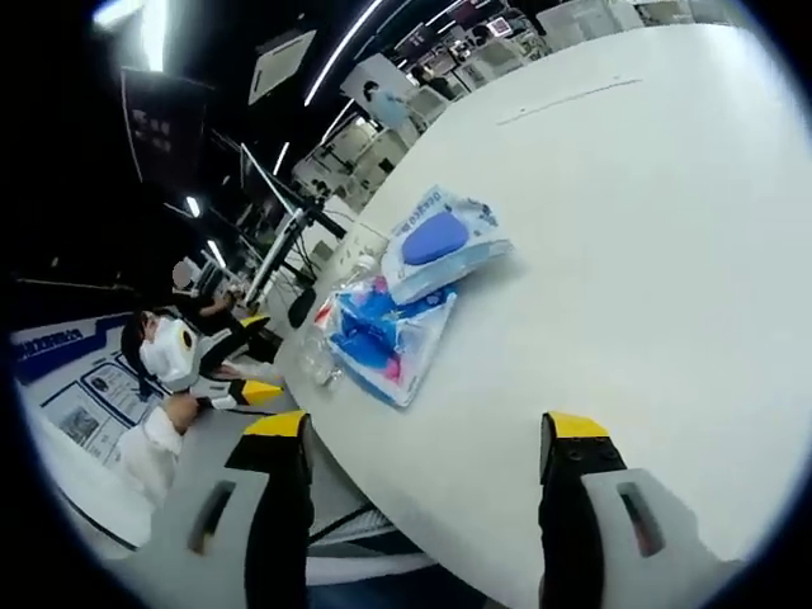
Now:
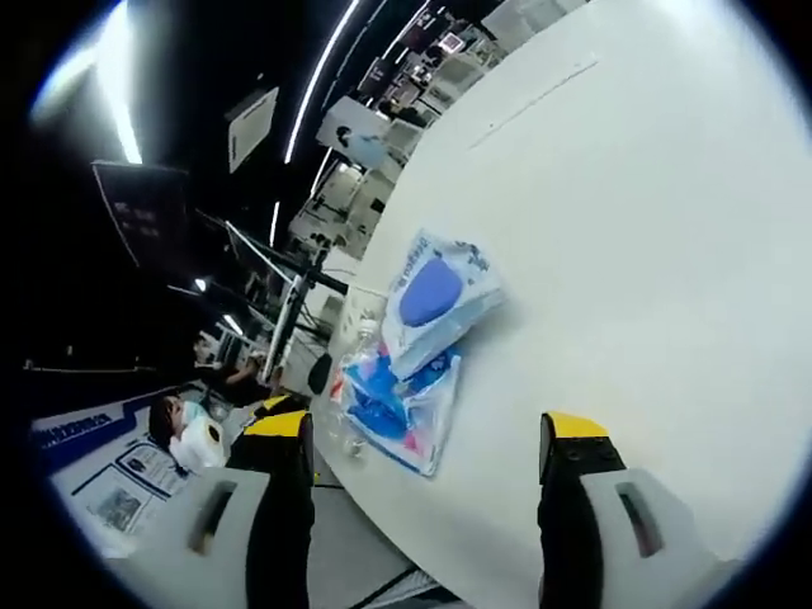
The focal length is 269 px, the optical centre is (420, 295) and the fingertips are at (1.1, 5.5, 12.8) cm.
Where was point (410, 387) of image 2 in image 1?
[402, 316]
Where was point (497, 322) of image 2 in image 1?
[498, 274]
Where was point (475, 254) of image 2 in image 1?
[486, 213]
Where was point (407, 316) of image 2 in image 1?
[409, 255]
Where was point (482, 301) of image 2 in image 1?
[489, 247]
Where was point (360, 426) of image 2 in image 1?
[341, 354]
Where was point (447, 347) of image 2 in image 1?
[446, 284]
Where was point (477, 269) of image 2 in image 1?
[486, 224]
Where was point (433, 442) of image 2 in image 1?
[415, 372]
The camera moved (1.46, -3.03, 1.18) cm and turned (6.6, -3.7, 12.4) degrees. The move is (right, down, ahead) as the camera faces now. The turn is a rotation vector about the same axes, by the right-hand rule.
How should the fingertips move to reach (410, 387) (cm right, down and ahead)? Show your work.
Same point in image 1: (402, 316)
Lens distortion: too large to triangulate
Depth ≈ 21.8 cm
Right of the camera ≈ -0.8 cm
Down from the camera ≈ 7.8 cm
Offset = (right, down, depth) − fingertips = (-0.8, 7.8, 21.8) − (1.1, 5.5, 12.8) = (-1.9, 2.3, 9.0) cm
Between the fingers? no
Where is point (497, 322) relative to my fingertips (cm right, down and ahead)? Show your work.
Same point in image 1: (498, 274)
Lens distortion: too large to triangulate
Depth ≈ 20.3 cm
Right of the camera ≈ 6.1 cm
Down from the camera ≈ 2.2 cm
Offset = (right, down, depth) − fingertips = (6.1, 2.2, 20.3) − (1.1, 5.5, 12.8) = (5.0, -3.3, 7.5) cm
Between the fingers? no
